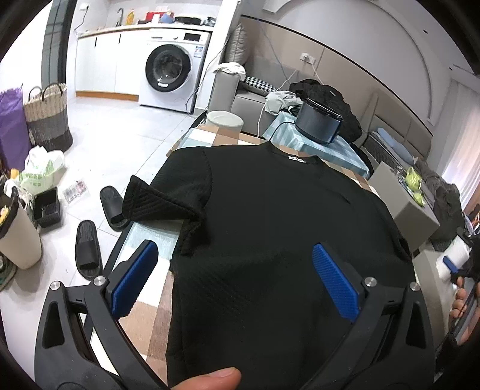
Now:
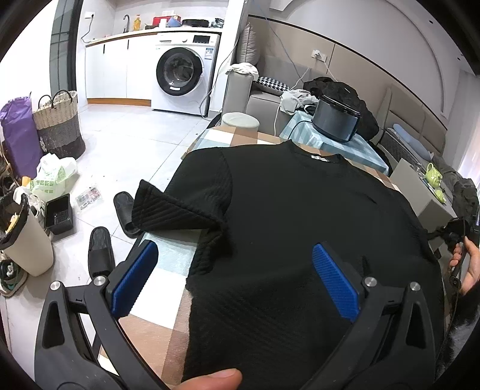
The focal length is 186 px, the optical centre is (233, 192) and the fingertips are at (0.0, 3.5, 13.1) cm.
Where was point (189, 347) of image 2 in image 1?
[171, 321]
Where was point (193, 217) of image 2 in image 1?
[176, 208]
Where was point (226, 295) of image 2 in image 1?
[204, 275]
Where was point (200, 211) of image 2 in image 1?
[182, 203]
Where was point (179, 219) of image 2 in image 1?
[163, 210]
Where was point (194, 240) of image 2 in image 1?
[176, 229]
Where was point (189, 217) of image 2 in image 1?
[173, 209]
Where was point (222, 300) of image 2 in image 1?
[200, 279]
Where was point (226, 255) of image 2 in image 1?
[205, 243]
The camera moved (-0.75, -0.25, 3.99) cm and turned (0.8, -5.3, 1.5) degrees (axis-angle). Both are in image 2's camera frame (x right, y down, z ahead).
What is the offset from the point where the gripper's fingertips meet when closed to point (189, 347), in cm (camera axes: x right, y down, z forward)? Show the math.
In image 1: (171, 321)
Lens distortion: too large to triangulate
Depth by eye: about 14.5 cm
Right of the camera: about -4.9 cm
Down from the camera: about 16.9 cm
Offset = (right, down, depth) - fingertips = (-4.9, 16.9, 14.5) - (0.0, 3.5, 13.1) = (-4.9, 13.4, 1.4) cm
Between the fingers? no
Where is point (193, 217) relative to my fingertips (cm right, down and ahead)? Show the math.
In image 1: (176, 208)
Lens distortion: small
With the camera's turn undone = (176, 208) rotated by (-0.8, 5.3, -1.5) degrees = (195, 211)
Parallax in y = 211 - 217 = -6 px, too small to triangulate
Depth by eye: about 25.2 cm
Right of the camera = (x - centre x) * depth / focal length = (193 - 233) * 25.2 / 186 = -5.4 cm
Down from the camera = (y - centre y) * depth / focal length = (217 - 192) * 25.2 / 186 = 3.4 cm
Offset = (right, down, depth) - fingertips = (-5.4, 3.4, 25.2) - (0.0, 3.5, 13.1) = (-5.4, -0.1, 12.1) cm
Between the fingers? no
